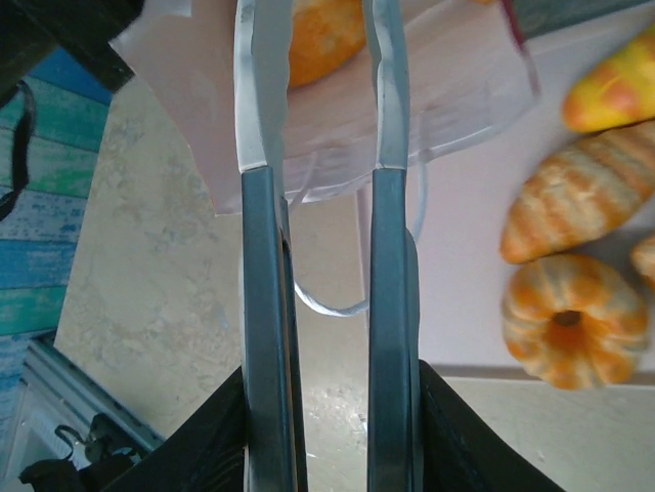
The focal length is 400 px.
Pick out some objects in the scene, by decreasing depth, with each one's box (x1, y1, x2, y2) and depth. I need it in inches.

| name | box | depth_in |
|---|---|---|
| white tray | [419, 2, 655, 378] | 13.6 |
| orange bread roll | [501, 254, 648, 389] | 10.9 |
| croissant | [500, 121, 655, 263] | 10.6 |
| croissant | [630, 236, 655, 290] | 10.3 |

